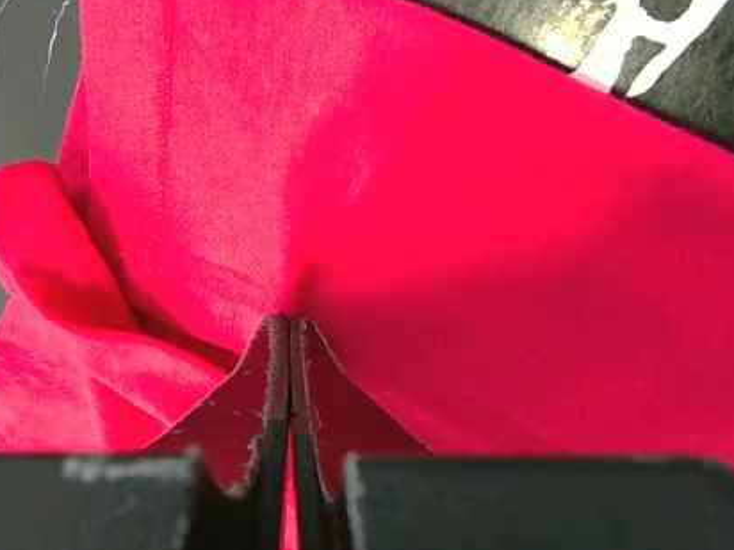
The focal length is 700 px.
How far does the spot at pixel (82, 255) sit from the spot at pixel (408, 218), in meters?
0.080 meters.
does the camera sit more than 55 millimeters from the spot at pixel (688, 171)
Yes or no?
Yes.
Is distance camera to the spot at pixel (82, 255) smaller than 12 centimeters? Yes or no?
No.
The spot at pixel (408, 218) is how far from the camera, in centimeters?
12.6 centimeters.
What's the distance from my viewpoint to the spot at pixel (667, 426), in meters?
0.117 meters.
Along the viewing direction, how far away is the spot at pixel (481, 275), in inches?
4.9 inches.
